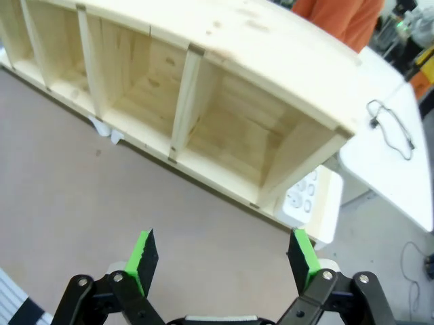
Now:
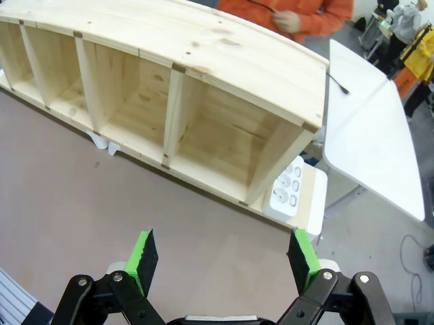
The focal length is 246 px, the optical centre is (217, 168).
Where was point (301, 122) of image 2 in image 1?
[334, 125]
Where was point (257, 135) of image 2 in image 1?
[274, 131]
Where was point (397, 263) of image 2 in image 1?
[397, 270]
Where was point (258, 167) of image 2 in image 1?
[274, 167]
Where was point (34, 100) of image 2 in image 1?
[35, 80]
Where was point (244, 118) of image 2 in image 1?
[261, 111]
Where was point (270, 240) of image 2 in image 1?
[279, 245]
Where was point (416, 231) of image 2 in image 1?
[419, 238]
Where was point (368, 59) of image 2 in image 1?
[384, 58]
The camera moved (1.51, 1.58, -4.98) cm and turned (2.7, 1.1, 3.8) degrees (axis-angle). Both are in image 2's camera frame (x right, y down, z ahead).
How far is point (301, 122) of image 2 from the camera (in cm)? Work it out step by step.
In image 1: (334, 125)
Lens distortion: too large to triangulate
Depth ≈ 30.8 cm
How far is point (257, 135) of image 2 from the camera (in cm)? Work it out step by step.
In image 1: (274, 131)
Lens distortion: small
With the camera's turn undone = (274, 131) rotated by (-2.7, -1.1, -3.8) degrees = (267, 139)
Shift in x = 267 − 257 = 10 px
Pixels from centre = 267 − 217 = 50 px
Depth = (focal length × move right − pixels from centre × move ahead) / shift = (246 × 1.51 − 50 × (-4.98)) / 10 = (371.46 − (-249)) / 10 = 620.46 / 10 = 62.0 cm
